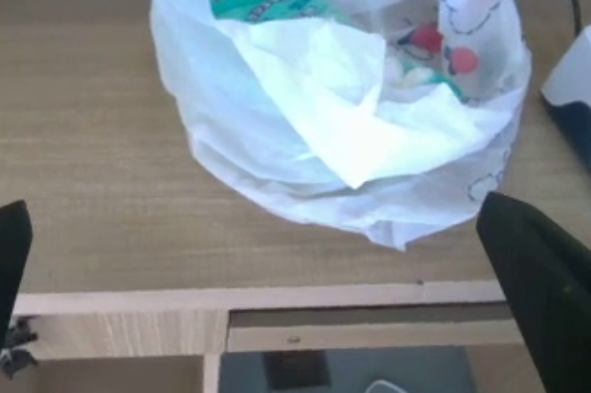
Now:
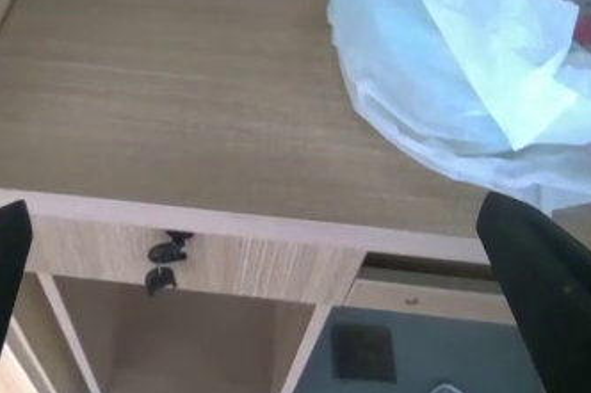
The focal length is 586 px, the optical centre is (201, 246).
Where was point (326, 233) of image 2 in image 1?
[173, 300]
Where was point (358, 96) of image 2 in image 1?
[194, 145]
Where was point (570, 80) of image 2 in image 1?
[391, 115]
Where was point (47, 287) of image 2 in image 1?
out of view
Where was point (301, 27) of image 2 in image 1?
[141, 68]
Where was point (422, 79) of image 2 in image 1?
[247, 125]
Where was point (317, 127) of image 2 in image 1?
[159, 180]
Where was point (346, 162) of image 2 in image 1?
[189, 217]
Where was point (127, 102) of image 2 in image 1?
out of view
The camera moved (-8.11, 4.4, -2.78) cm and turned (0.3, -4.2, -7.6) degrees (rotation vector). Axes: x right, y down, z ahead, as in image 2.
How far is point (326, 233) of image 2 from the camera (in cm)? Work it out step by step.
Match in image 1: (173, 300)
Lens distortion: small
Without the rotation = (173, 300) rotated by (-0.3, 4.2, 7.6) degrees = (209, 302)
Shift in x = 209 - 326 = -117 px
Pixels from centre = 209 - 201 = 8 px
Depth = (focal length * move right - pixels from centre * move ahead) / shift = (586 * (-8.11) - 8 * (-2.78)) / (-117) = (-4752.46 - (-22.24)) / (-117) = -4730.22 / (-117) = 40.4 cm
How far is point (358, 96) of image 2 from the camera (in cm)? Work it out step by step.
Match in image 1: (194, 145)
Lens distortion: small
Without the rotation = (194, 145) rotated by (-0.3, 4.2, 7.6) degrees = (250, 151)
Shift in x = 250 - 358 = -108 px
Pixels from centre = 250 - 201 = 49 px
Depth = (focal length * move right - pixels from centre * move ahead) / shift = (586 * (-8.11) - 49 * (-2.78)) / (-108) = (-4752.46 - (-136.22)) / (-108) = -4616.24 / (-108) = 42.7 cm
